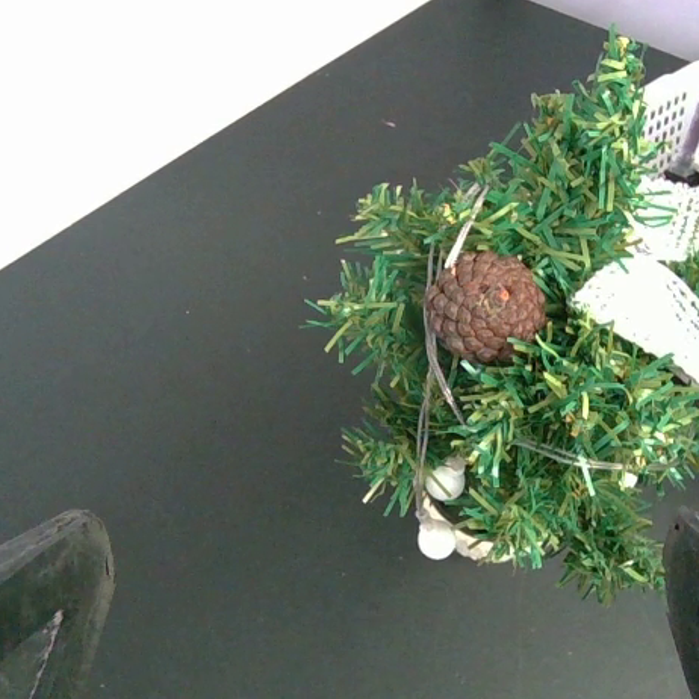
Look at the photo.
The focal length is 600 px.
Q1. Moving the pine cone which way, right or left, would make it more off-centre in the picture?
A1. right

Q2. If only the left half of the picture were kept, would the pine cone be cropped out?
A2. yes

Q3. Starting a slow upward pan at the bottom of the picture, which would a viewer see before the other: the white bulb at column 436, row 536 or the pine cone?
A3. the white bulb

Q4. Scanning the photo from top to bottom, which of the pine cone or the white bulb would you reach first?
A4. the pine cone

